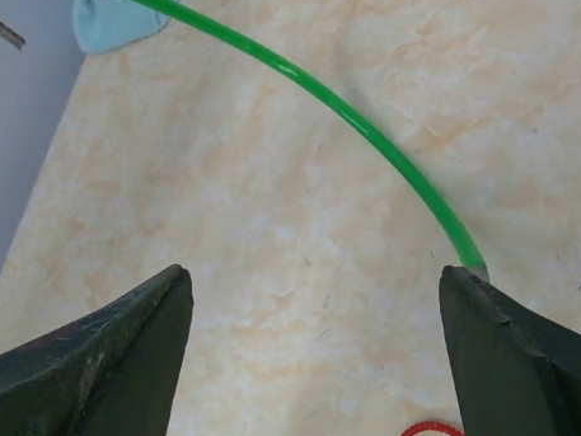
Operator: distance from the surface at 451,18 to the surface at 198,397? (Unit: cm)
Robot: Somewhere around 37.5 cm.
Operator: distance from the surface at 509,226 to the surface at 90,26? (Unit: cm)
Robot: Somewhere around 63.7 cm.
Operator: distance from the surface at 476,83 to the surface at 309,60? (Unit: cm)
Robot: Somewhere around 17.3 cm.
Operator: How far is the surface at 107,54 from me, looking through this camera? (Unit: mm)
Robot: Looks like 746 mm.
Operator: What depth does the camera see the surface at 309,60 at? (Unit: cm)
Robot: That's 51.4 cm.
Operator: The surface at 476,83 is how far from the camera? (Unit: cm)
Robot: The depth is 40.0 cm.
